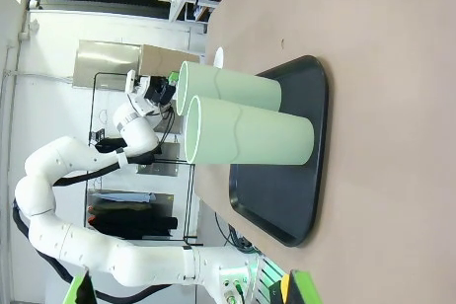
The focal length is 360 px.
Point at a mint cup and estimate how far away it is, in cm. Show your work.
Location: (224, 131)
Opposite edges: (248, 163), (249, 105)
Span in the image = sqrt((249 - 248)**2 + (163 - 105)**2) = 58 px
Actual span ~ 7.2 cm
Depth = focal length * actual span / span in the image = 360 * 7.2 / 58 = 44.7 cm
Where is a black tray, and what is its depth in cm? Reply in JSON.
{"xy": [274, 195], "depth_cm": 56.0}
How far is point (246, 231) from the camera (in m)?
0.660
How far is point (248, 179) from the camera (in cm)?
68.3
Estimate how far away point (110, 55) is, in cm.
419.8
